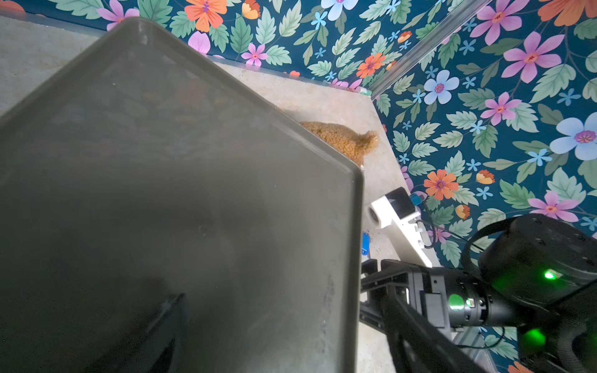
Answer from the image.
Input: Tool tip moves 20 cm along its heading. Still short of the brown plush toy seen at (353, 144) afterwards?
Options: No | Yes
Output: Yes
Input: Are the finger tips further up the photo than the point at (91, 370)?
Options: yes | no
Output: yes
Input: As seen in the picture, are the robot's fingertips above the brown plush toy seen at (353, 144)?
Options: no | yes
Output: no
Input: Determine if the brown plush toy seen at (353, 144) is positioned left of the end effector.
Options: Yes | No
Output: No
